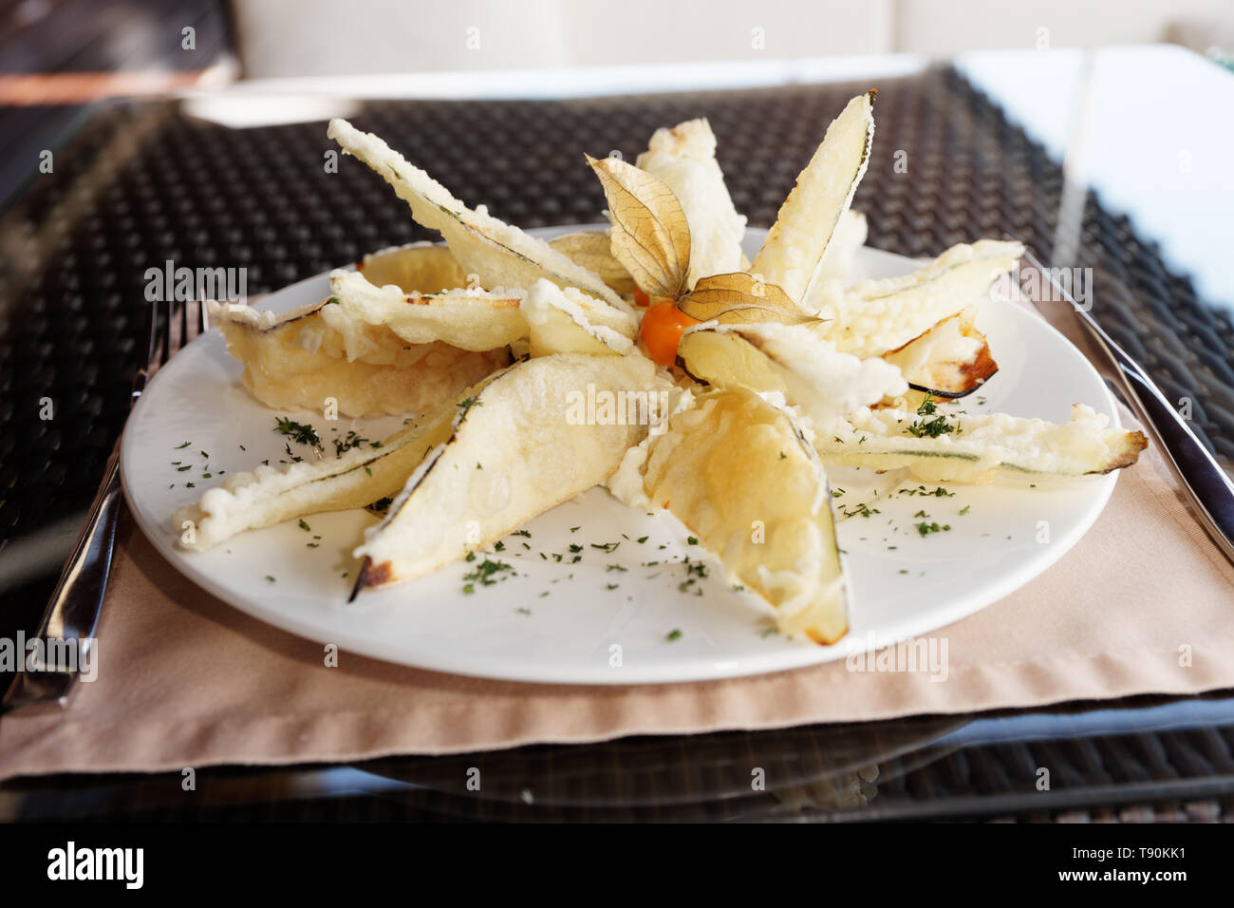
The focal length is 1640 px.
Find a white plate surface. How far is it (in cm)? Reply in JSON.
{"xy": [603, 591], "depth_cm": 45.7}
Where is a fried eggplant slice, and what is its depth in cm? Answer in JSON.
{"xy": [980, 443], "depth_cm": 48.6}
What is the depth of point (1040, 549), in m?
0.462
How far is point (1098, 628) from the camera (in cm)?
46.7
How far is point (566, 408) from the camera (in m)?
0.491
